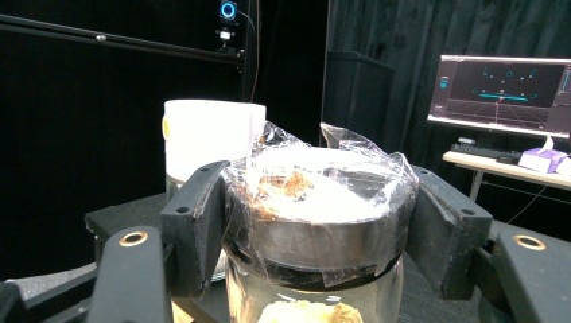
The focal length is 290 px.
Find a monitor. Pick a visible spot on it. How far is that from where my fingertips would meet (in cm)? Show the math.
Where the fingertips would meet: at (308, 178), depth ≈ 11.2 cm
Monitor: at (498, 93), depth ≈ 144.4 cm
Forward = object depth − fingertip depth = 144.4 − 11.2 = 133.2 cm
Right of the fingertips ≈ 105.6 cm
Down from the fingertips ≈ -34.4 cm
Distance = √(forward² + right² + down²) = √(133.2² + 105.6² + (-34.4)²) = 173.4 cm
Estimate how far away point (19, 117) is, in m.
0.930
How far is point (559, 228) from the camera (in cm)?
142.8
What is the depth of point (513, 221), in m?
1.542
